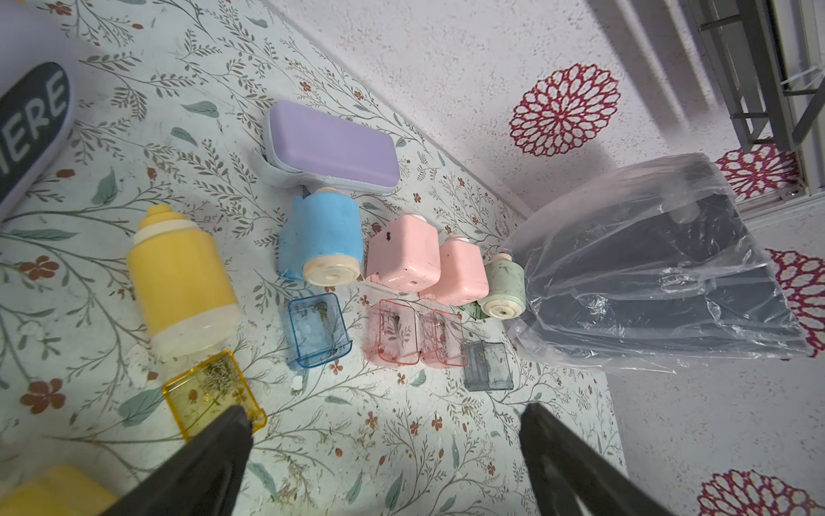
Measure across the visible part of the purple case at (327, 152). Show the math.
True size ≈ 15.5 cm
Edges: (264, 140), (398, 166)
Size in pixels = √((398 - 264)² + (166 - 140)²) = 136 px
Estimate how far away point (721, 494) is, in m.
0.53
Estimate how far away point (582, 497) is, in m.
0.07
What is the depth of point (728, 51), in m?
0.32
